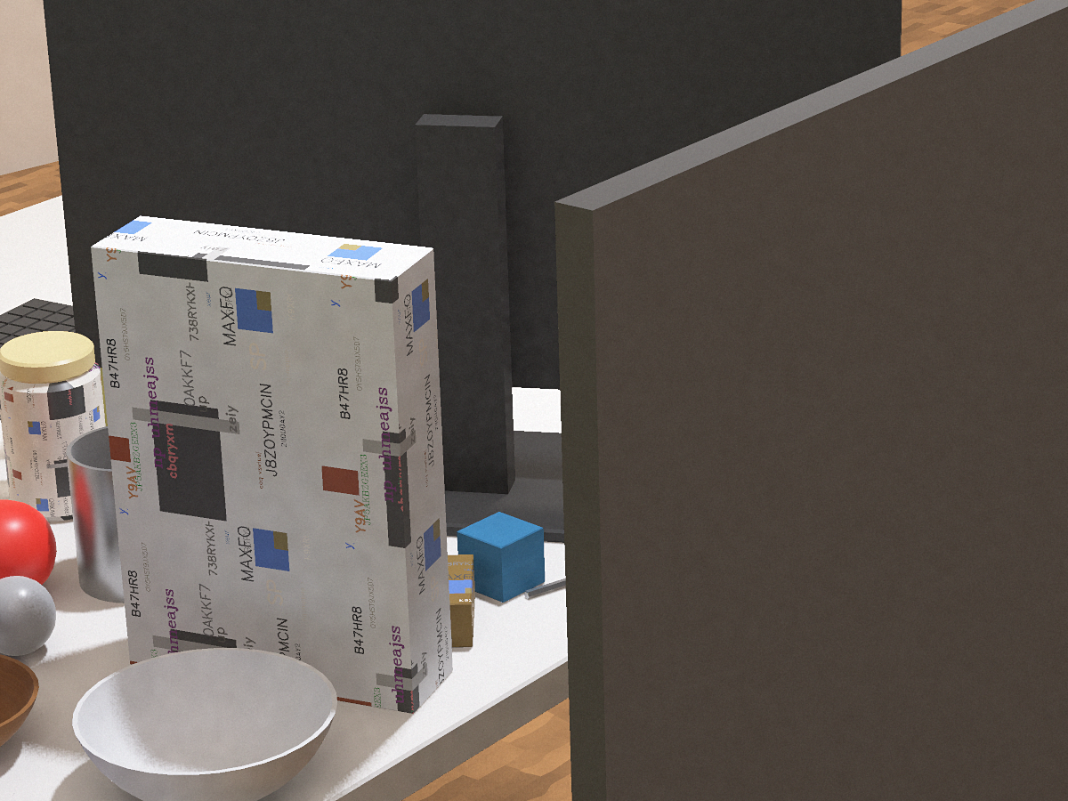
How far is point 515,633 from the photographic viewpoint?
1854 mm

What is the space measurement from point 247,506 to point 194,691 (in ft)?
0.379

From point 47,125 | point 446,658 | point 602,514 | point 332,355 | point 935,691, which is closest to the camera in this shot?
point 602,514

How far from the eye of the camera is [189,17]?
1.970 metres

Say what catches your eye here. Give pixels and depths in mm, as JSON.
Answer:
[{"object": "box", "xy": [279, 450], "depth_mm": 1724}, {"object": "ball", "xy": [24, 615], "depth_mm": 1818}]

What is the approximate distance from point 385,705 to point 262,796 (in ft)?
0.462

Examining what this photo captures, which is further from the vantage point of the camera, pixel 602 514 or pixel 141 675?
pixel 141 675

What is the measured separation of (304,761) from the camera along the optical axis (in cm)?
164.3

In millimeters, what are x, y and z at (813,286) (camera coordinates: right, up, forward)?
(128, 52, 1318)

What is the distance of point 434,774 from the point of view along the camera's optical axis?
173.8 centimetres

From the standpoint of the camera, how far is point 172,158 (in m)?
2.013

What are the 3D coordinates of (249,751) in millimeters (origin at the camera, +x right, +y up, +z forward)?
(-169, -209, 1712)

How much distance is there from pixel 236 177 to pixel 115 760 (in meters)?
0.492

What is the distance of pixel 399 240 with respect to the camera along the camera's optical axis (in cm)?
200.3

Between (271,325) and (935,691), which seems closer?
(935,691)

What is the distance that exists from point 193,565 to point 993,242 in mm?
585

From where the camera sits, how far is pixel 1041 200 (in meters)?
1.470

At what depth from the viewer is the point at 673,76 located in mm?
1918
